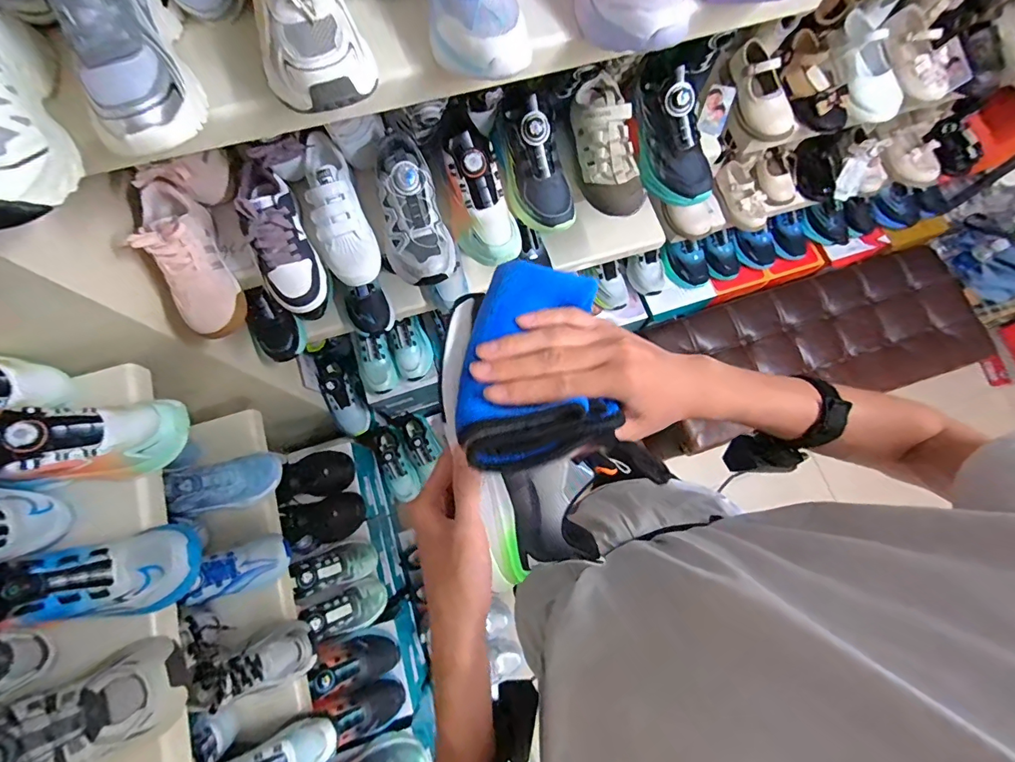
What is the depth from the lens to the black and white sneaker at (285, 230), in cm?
67.1
